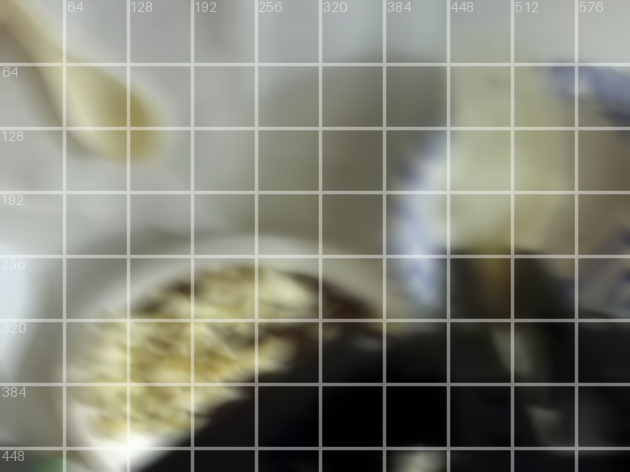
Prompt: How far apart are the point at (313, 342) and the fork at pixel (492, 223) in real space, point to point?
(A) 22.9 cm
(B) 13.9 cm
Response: A

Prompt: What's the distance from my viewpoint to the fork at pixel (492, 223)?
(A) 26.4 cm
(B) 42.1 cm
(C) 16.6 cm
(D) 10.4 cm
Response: C

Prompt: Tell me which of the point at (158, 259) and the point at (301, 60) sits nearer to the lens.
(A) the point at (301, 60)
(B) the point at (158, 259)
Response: A

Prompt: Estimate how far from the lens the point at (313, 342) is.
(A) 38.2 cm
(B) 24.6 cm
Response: A

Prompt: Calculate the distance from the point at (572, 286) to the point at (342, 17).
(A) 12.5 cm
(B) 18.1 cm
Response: B

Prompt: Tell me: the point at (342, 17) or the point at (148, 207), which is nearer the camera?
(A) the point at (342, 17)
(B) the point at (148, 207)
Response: A

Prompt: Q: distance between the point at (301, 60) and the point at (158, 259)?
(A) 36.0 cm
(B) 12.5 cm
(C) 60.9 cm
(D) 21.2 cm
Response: B

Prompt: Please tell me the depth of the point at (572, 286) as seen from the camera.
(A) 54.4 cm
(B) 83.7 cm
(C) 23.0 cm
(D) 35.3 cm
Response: D

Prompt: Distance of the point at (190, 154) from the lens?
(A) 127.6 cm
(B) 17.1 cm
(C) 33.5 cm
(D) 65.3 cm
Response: C

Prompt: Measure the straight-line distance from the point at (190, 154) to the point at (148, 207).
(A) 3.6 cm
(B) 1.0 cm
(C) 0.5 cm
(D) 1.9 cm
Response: A

